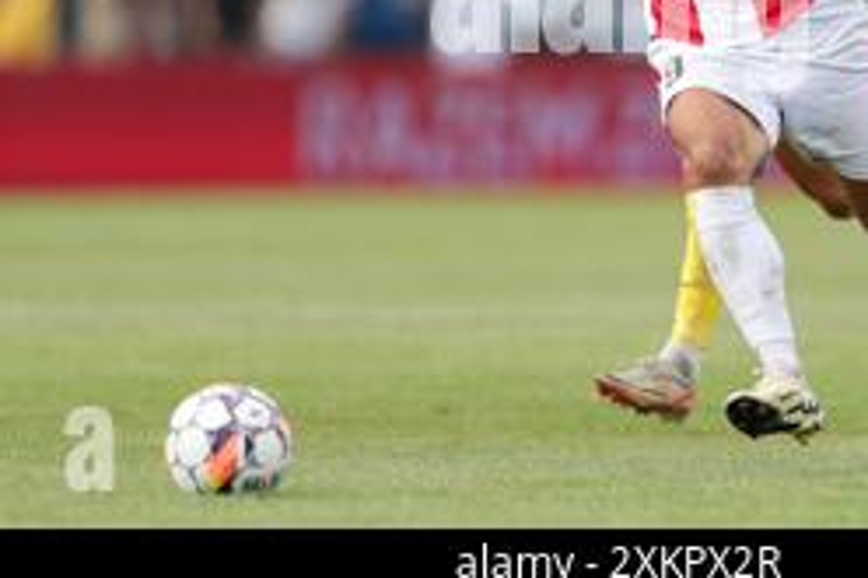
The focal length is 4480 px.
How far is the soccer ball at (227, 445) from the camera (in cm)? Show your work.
Opposite edges: (164, 438), (292, 438)
Actual size ~ 32.3 cm
Size in the image = 292 - 164 = 128 px
Depth = focal length * actual size / size in the image = 4480 * 32.3 / 128 = 1130.5 cm
